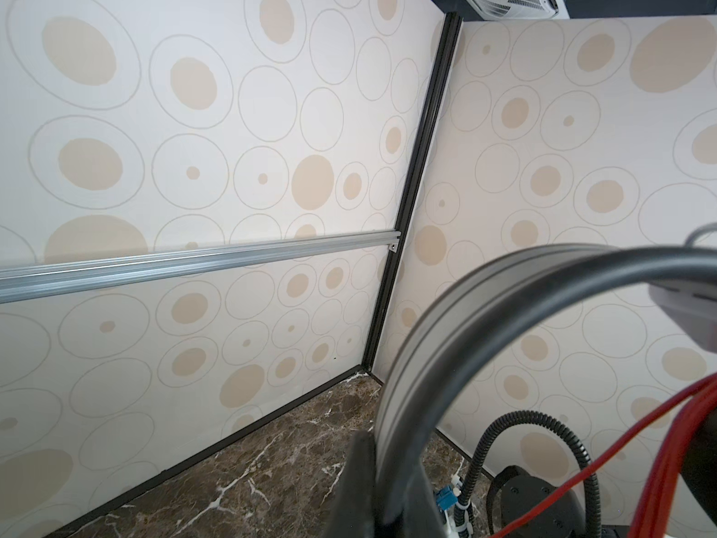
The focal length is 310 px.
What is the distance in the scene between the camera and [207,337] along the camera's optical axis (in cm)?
61.2

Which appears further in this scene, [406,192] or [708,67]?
[406,192]

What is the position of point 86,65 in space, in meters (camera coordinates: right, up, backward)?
(-0.298, 0.210, -0.364)

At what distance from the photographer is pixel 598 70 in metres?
0.540

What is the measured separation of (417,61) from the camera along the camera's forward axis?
0.697 metres

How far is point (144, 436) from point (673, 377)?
987 mm

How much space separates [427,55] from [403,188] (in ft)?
0.960

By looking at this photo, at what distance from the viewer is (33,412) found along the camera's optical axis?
1.527 ft

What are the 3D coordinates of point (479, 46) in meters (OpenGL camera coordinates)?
(0.280, 0.475, -0.686)

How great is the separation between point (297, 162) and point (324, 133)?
3.04 inches

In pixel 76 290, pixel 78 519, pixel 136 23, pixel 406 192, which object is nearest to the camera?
pixel 136 23

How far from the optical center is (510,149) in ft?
2.192

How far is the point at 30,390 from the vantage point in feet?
1.486

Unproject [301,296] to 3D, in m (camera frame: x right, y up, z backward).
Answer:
(-0.131, -0.063, -0.743)

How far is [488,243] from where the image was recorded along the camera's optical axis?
72.8 cm

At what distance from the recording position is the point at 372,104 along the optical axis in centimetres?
65.6

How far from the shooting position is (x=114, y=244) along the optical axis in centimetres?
44.9

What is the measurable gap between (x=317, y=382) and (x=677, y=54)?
1009 mm

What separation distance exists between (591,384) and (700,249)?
73.6 cm

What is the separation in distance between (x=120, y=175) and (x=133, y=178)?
14mm

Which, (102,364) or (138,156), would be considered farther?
(102,364)

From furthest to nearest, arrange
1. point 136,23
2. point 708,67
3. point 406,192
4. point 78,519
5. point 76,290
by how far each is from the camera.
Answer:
point 406,192
point 78,519
point 708,67
point 76,290
point 136,23

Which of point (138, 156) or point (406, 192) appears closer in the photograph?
point (138, 156)
